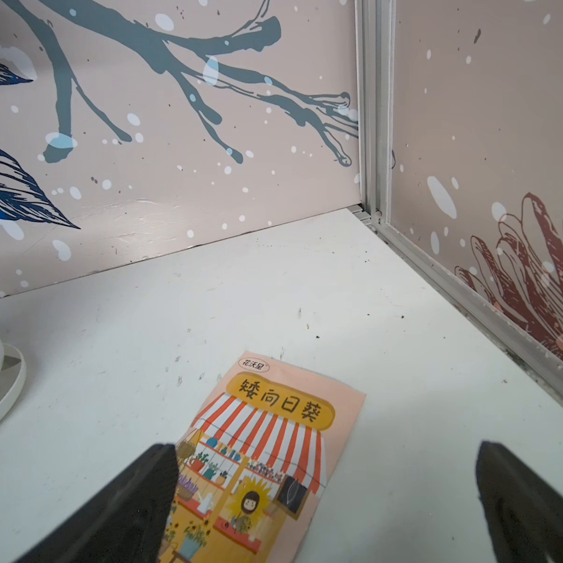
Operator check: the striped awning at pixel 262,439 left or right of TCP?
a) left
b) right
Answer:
a
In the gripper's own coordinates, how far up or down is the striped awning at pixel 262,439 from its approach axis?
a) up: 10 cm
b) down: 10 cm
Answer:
b
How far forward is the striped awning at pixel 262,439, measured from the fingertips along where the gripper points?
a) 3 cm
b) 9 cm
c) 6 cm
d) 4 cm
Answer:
b
